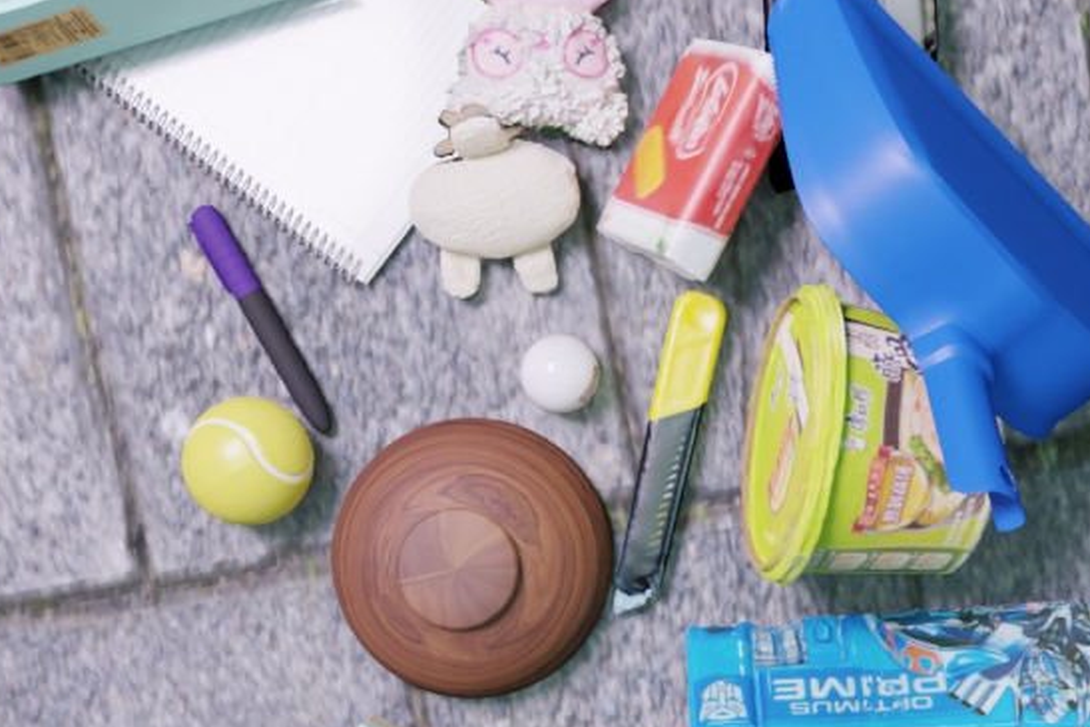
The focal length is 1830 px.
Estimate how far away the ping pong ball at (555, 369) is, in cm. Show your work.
Edges: (518, 374), (601, 374)
Real size across the view: about 4.3 cm
Size in the image = 601 - 518 = 83 px
Depth = focal length * real size / size in the image = 1830 * 4.3 / 83 = 94.8 cm
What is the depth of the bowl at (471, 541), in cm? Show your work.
Edges: (330, 557), (614, 557)
Real size across the view: about 14.4 cm
Size in the image = 614 - 330 = 284 px
Depth = focal length * real size / size in the image = 1830 * 14.4 / 284 = 92.8 cm
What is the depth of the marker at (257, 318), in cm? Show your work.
Edges: (197, 207), (331, 434)
Real size across the view: about 13.7 cm
Size in the image = sqrt((331 - 197)^2 + (434 - 207)^2) = 264 px
Depth = focal length * real size / size in the image = 1830 * 13.7 / 264 = 95.0 cm
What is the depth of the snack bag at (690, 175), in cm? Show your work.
Edges: (756, 49), (649, 257)
Real size across the view: about 11.7 cm
Size in the image = sqrt((756 - 649)^2 + (257 - 49)^2) = 234 px
Depth = focal length * real size / size in the image = 1830 * 11.7 / 234 = 91.5 cm
